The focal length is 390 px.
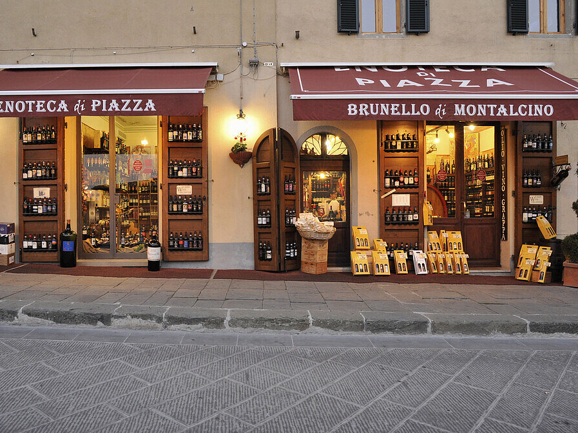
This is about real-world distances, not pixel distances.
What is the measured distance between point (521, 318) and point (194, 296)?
430 centimetres

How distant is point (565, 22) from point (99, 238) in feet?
35.7

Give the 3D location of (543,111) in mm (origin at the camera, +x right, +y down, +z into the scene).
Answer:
(4206, -1740, 6794)

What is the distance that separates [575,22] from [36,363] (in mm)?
11099

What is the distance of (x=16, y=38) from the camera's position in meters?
7.79

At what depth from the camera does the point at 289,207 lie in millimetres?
7846

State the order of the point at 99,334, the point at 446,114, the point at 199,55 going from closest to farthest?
the point at 99,334 → the point at 446,114 → the point at 199,55

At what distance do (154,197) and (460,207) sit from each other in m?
6.58

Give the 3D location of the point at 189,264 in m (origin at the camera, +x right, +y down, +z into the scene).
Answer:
(-2.04, 0.98, 7.88)

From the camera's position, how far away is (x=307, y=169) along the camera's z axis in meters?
8.37

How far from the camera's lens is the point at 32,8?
308 inches

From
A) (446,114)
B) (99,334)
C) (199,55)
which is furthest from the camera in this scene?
(199,55)

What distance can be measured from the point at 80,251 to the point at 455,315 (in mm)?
7290

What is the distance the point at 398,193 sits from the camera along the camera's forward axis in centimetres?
821

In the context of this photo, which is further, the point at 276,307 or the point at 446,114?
the point at 446,114

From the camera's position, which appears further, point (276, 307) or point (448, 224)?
point (448, 224)

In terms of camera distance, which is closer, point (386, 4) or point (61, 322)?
point (61, 322)

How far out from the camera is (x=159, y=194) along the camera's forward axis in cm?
799

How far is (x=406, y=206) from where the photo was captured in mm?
8244

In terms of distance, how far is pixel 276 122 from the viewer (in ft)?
26.2

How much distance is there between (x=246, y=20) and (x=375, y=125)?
3.39 m

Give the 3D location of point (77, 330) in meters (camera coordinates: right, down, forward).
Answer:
(-2.50, 1.34, 4.48)

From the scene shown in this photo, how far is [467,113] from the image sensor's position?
676 cm
